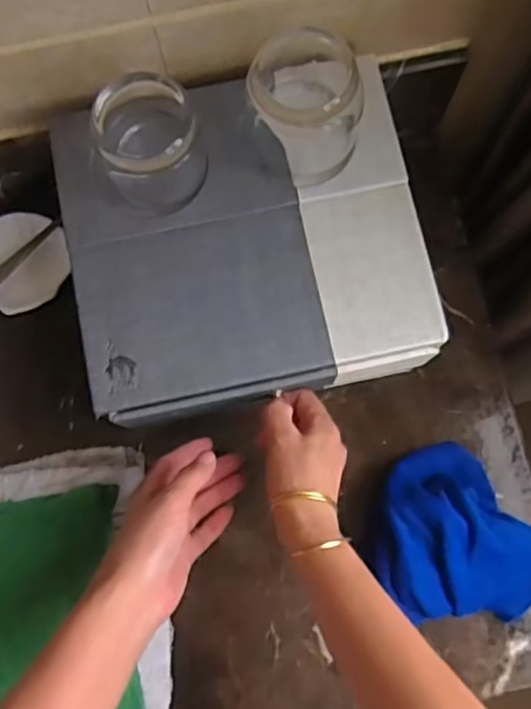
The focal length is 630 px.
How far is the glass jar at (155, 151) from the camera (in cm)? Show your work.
Endpoints: (147, 72), (147, 213)
Actual size ≈ 9.6 cm
Size in the image = 213 - 72 = 141 px
Depth = focal length * actual size / size in the image = 630 * 9.6 / 141 = 42.9 cm
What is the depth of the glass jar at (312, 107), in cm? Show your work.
Endpoints: (305, 27), (305, 187)
Actual size ≈ 10.8 cm
Size in the image = 187 - 27 = 160 px
Depth = focal length * actual size / size in the image = 630 * 10.8 / 160 = 42.5 cm
